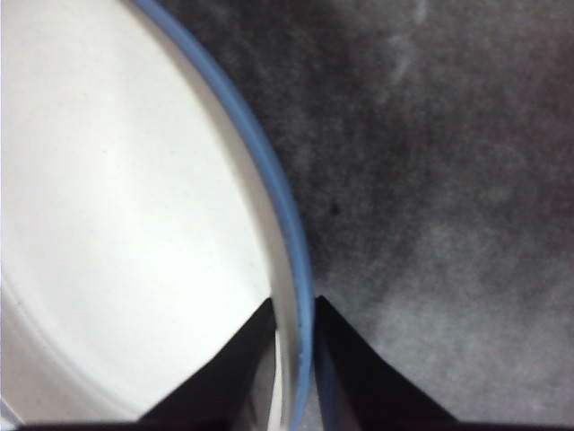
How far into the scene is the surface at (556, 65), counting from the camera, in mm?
88 mm.
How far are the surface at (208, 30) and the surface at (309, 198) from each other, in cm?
5.9 cm.
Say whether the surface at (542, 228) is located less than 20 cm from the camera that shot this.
Yes.
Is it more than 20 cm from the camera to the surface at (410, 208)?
No.
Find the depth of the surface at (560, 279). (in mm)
102 mm.
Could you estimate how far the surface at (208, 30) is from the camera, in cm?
12.1 cm.
